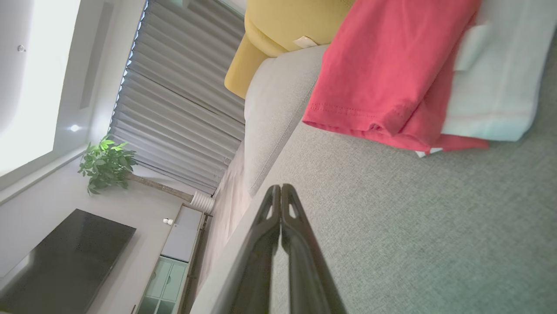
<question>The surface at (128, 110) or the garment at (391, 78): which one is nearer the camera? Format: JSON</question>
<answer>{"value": "garment at (391, 78)"}</answer>
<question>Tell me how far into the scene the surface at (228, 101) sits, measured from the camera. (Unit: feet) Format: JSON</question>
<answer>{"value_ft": 12.0}</answer>
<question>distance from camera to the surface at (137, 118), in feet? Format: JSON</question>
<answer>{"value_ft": 11.8}</answer>
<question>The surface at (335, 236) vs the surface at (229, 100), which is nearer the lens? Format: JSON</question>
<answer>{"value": "surface at (335, 236)"}</answer>
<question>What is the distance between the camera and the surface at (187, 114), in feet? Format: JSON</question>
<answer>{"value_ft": 12.0}</answer>
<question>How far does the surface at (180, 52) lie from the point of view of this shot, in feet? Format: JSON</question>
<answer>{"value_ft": 10.7}</answer>
